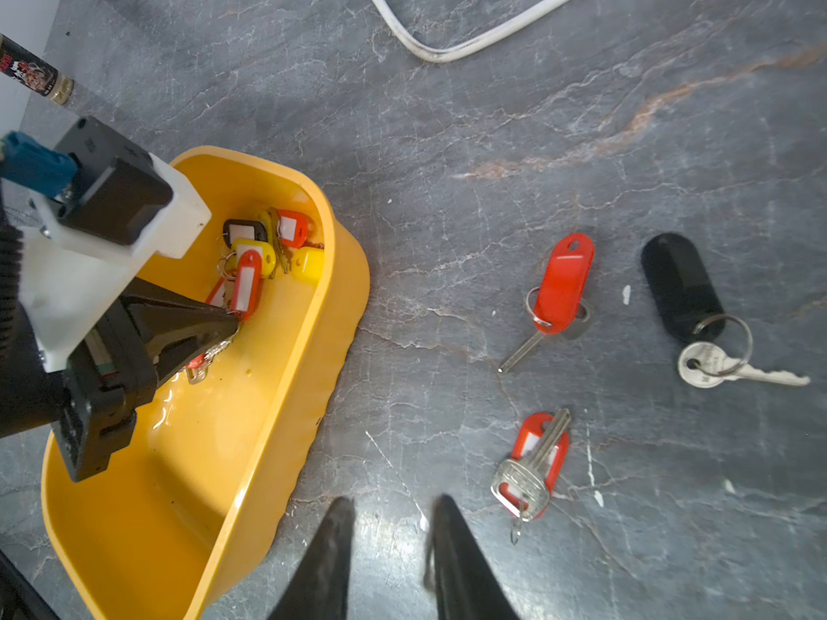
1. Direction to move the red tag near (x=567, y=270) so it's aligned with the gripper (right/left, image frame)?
left
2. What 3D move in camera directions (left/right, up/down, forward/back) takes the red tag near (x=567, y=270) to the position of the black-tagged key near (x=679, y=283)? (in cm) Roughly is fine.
right 4; down 1; back 1
